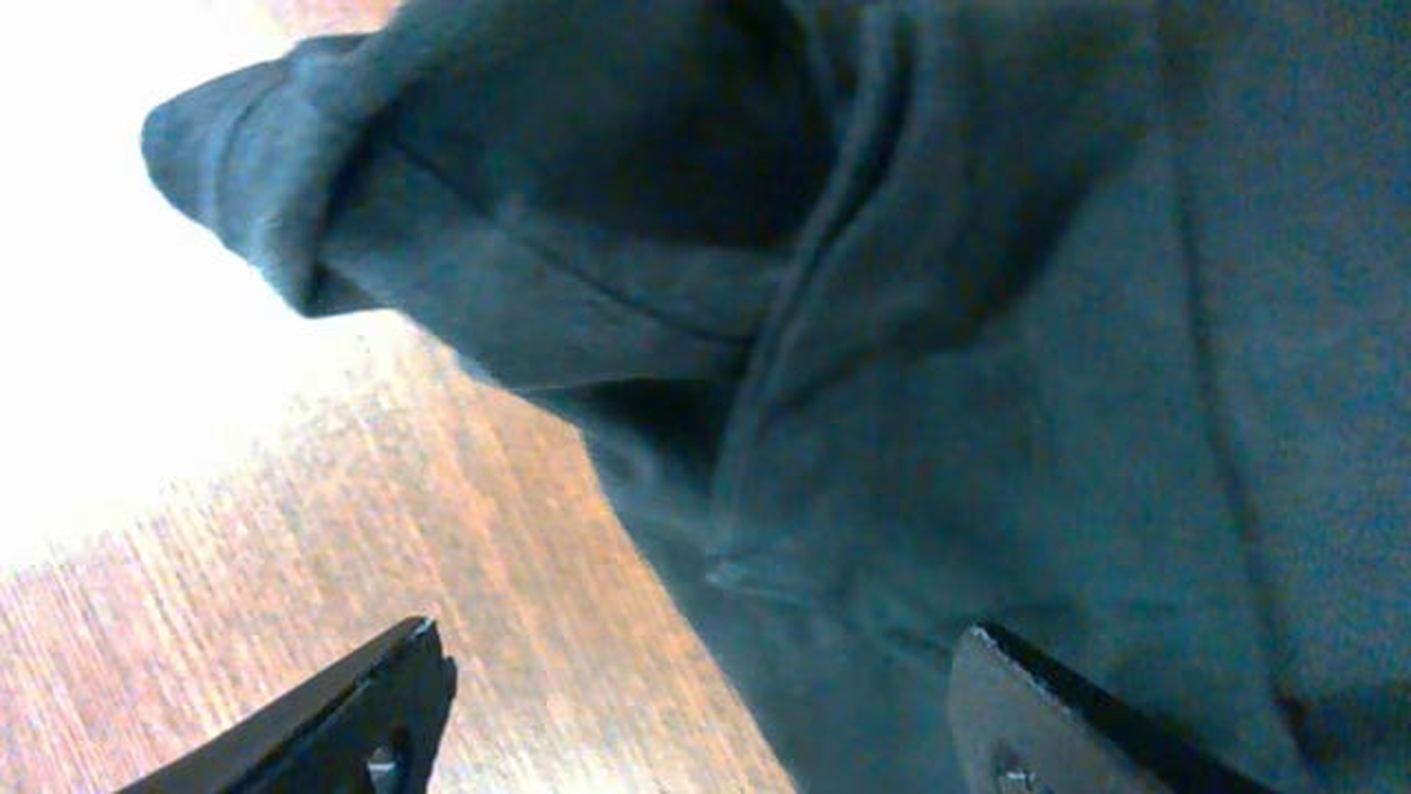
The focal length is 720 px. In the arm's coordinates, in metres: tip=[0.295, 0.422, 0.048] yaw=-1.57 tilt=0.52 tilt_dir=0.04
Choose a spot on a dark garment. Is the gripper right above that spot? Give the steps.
Dark garment: pixel (933, 267)
Where the gripper would land: (703, 592)
Error right in the image ≈ 0.043 m
Error up in the image ≈ 0.063 m
Image right, in the arm's axes = (cos(yaw), sin(yaw)) = (cos(-1.57), sin(-1.57)) = (0.001, -1.000)
Image up, in the arm's axes = (-sin(yaw), cos(yaw)) = (1.000, 0.001)
Move = error right · image right + error up · image up = 0.043 · (0.001, -1.000) + 0.063 · (1.000, 0.001) = (0.063, -0.043) m
Goal = tip + move = (0.295, 0.422) + (0.063, -0.043) = (0.358, 0.379) m
Distance to move = √(0.063² + (-0.043)²) = 0.076 m
Lined up (within 0.02 m)? 0.076 ≥ 0.02, so no
